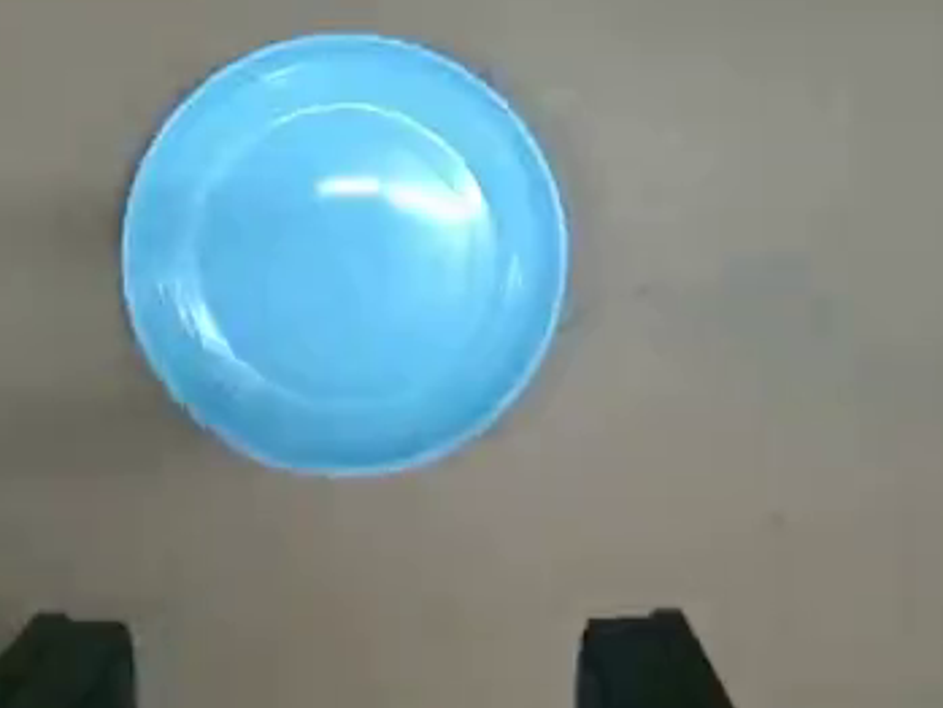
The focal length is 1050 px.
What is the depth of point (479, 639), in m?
0.519
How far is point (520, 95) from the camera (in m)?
0.492
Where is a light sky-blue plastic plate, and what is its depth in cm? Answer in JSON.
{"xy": [347, 225], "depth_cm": 48.6}
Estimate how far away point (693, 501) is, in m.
0.522
